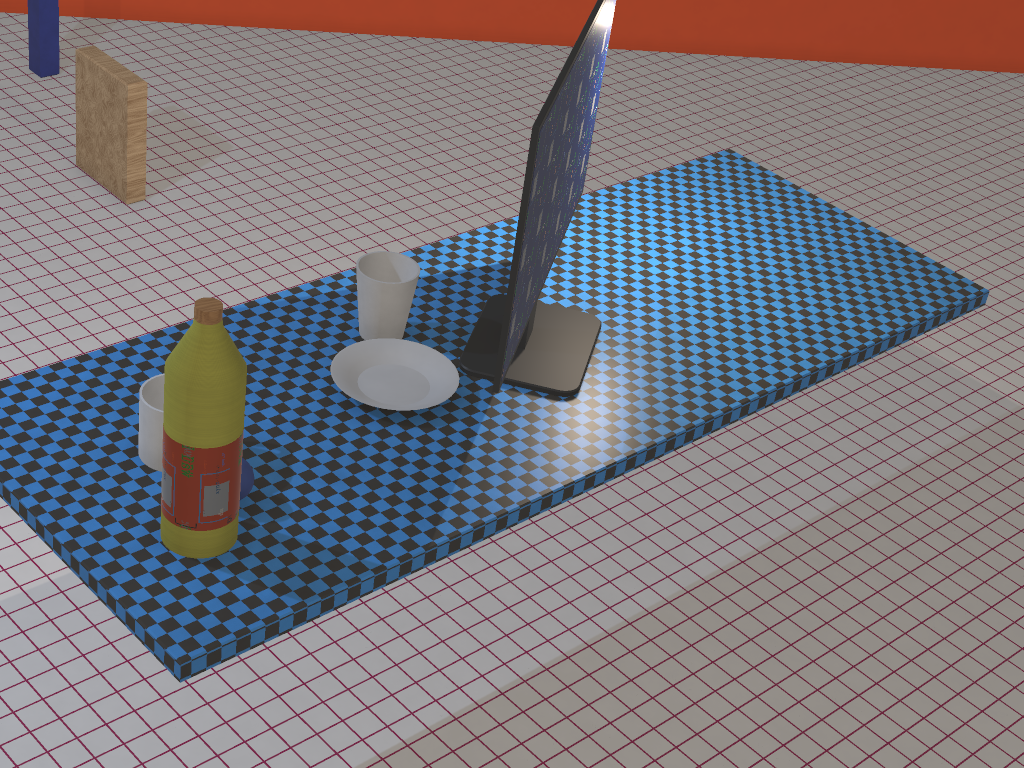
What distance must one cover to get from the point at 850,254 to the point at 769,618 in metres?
0.638

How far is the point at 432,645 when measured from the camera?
2779 millimetres

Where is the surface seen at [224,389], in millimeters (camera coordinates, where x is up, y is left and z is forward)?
(-6, 306, 1841)

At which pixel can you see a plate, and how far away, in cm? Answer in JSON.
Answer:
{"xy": [394, 374], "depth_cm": 231.7}

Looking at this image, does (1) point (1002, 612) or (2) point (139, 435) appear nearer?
(2) point (139, 435)

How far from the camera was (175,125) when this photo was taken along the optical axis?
13.763 ft

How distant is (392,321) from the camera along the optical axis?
2357mm

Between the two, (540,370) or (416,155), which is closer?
(540,370)

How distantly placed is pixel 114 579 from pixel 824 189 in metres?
2.846

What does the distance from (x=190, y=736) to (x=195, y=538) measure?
0.706 meters

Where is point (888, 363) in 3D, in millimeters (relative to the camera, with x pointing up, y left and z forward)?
(44, -807, 3704)

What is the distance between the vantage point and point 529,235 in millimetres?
2067

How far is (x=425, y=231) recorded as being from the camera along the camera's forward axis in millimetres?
3919

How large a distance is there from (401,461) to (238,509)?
26.4 cm

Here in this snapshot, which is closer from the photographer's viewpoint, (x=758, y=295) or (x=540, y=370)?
(x=540, y=370)

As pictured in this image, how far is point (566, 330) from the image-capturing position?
245.9cm

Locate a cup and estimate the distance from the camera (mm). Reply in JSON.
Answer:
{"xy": [385, 293], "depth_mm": 2323}

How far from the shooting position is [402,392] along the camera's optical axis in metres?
2.284

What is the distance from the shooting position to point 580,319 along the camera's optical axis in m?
2.489
